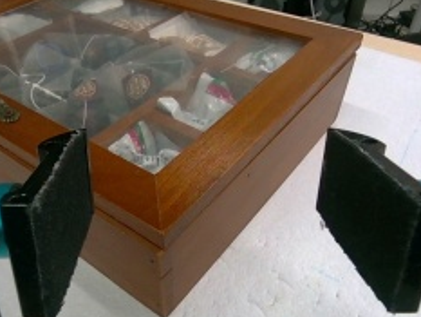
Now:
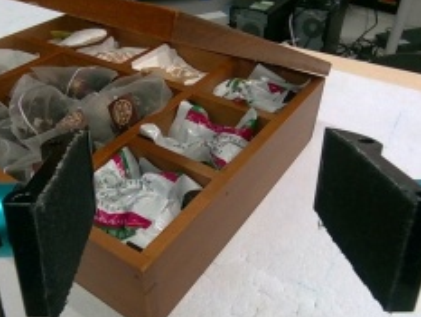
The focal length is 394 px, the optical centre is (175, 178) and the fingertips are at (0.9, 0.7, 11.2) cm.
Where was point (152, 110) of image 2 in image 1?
[171, 83]
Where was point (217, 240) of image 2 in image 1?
[235, 223]
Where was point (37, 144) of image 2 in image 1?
[47, 115]
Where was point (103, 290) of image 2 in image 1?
[117, 272]
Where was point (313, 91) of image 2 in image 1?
[342, 69]
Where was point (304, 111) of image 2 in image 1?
[331, 91]
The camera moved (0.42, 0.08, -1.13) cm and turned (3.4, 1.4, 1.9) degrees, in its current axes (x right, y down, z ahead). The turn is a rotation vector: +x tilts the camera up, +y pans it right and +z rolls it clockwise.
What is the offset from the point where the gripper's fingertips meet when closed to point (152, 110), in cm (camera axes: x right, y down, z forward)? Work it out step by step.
Same point in image 1: (171, 83)
Lens distortion: small
With the camera's turn undone = (171, 83) rotated by (-3.4, -1.4, -1.9) degrees = (159, 108)
Shift in x = 159 - 152 = 7 px, too small to triangulate
Depth by eye ~ 23.9 cm
Right of the camera = (x - centre x) * depth / focal length = (152 - 175) * 23.9 / 394 = -1.4 cm
Down from the camera = (y - centre y) * depth / focal length = (110 - 178) * 23.9 / 394 = -4.1 cm
From the fingertips = (right, down, depth) - fingertips = (-1.4, -4.1, 23.9) - (0.9, 0.7, 11.2) = (-2.3, -4.8, 12.7) cm
Between the fingers? no
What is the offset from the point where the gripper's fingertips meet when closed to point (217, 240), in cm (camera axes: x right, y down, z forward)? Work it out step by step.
Same point in image 1: (235, 223)
Lens distortion: small, but the point shifts too little to triangulate reliably
Depth by eye ~ 20.7 cm
Right of the camera = (x - centre x) * depth / focal length = (217 - 175) * 20.7 / 394 = 2.2 cm
Down from the camera = (y - centre y) * depth / focal length = (240 - 178) * 20.7 / 394 = 3.3 cm
From the fingertips = (right, down, depth) - fingertips = (2.2, 3.3, 20.7) - (0.9, 0.7, 11.2) = (1.3, 2.6, 9.5) cm
Between the fingers? no
